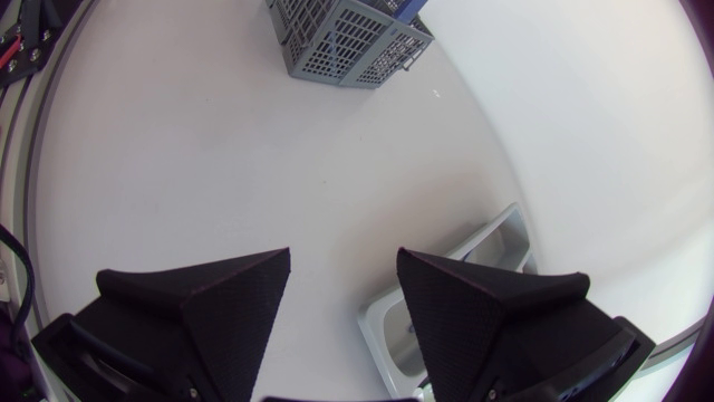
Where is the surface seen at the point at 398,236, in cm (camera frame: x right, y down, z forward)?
(5.5, 5.1, 26.4)

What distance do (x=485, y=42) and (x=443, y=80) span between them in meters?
0.260

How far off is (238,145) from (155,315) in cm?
18.4

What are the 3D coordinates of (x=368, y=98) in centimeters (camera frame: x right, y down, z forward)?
(3.0, -12.3, 33.3)

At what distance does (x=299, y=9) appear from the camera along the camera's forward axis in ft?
0.748

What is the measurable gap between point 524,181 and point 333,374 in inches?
27.13

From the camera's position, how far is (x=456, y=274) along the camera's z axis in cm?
6.4

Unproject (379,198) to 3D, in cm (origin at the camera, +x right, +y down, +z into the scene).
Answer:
(3.5, 1.1, 26.9)

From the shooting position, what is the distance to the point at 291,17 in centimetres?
24.2

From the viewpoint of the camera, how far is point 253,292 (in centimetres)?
7.3

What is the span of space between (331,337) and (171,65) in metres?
0.294

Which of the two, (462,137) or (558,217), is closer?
(462,137)

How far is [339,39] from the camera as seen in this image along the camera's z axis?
227mm

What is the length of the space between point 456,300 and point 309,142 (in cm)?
21.2

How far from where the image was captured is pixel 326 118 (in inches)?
10.69

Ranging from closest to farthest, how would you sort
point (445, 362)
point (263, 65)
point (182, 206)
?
point (445, 362) → point (182, 206) → point (263, 65)

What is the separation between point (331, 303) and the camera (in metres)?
0.194

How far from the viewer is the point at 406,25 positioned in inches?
8.77

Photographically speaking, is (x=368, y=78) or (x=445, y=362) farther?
(x=368, y=78)

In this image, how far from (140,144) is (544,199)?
82.1cm

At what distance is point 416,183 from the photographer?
0.316 m

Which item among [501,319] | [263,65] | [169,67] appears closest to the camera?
[501,319]

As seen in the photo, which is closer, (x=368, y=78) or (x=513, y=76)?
(x=368, y=78)
